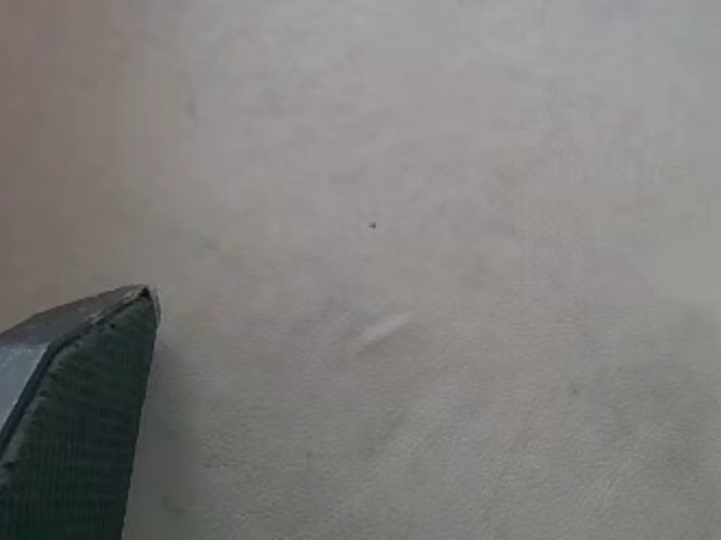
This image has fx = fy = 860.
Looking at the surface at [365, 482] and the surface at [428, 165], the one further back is the surface at [428, 165].
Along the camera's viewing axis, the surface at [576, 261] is 0.12 m out.
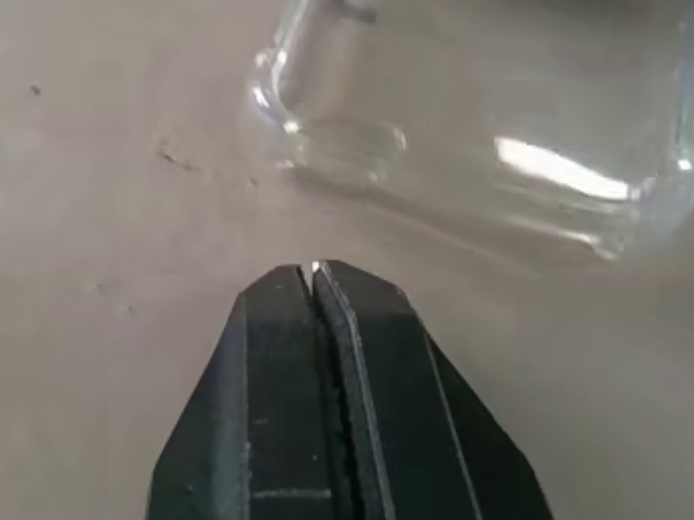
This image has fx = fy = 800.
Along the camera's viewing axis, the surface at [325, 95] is 0.11 m out.
